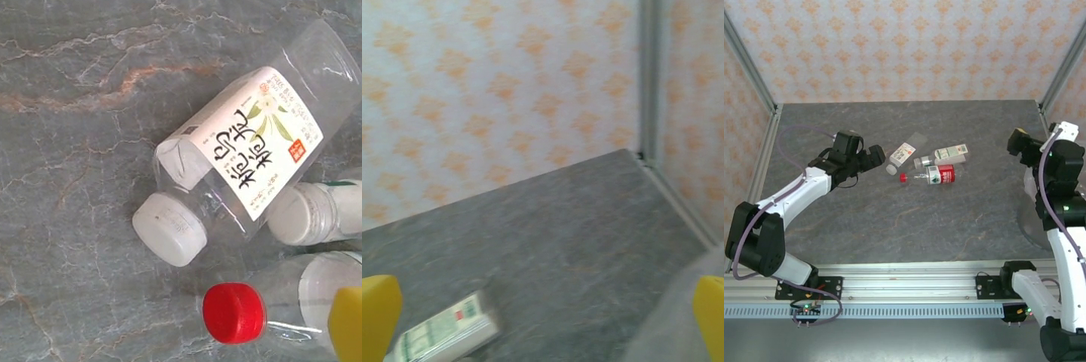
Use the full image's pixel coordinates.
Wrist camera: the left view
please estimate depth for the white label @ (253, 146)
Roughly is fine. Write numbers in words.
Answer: two hundred twenty-four millimetres
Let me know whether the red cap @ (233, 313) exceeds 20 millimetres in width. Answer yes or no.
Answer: yes
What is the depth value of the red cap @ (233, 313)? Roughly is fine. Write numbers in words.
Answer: two hundred seven millimetres
